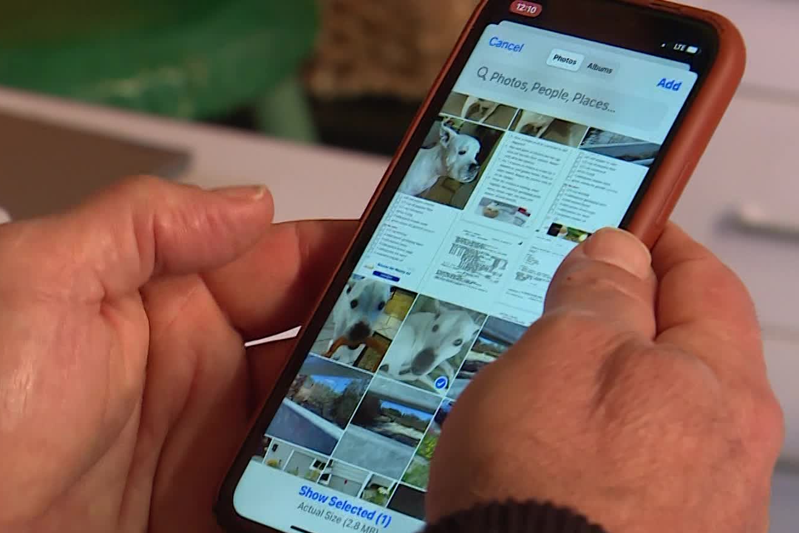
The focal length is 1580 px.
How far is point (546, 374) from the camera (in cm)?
28.4
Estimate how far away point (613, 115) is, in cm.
34.5
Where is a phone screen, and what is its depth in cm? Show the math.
Pixel: (457, 272)
Edge pixels: (285, 529), (606, 44)
Apparent size = √((606 - 285)² + (529 - 44)²) = 582 px
Physical size ≈ 12.8 cm
Distance = focal length · physical size / apparent size = 1580 · 12.8 / 582 = 34.7 cm
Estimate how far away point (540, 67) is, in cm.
35.7
